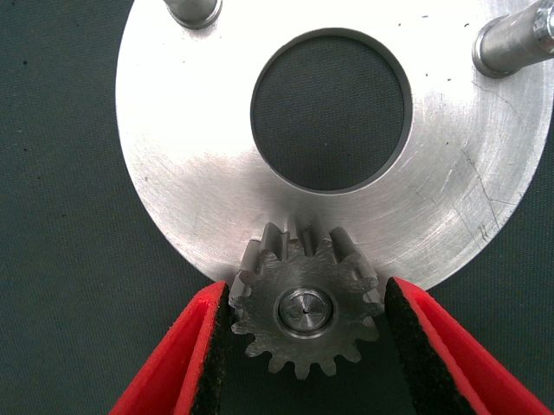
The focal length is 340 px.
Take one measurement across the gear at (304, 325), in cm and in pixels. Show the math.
True size ≈ 4.6 cm
Edges: (301, 379), (312, 228)
Size in the image = sqrt((312 - 301)^2 + (379 - 228)^2) = 151 px
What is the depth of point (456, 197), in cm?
11.0
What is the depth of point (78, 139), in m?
0.113
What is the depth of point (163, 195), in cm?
11.2
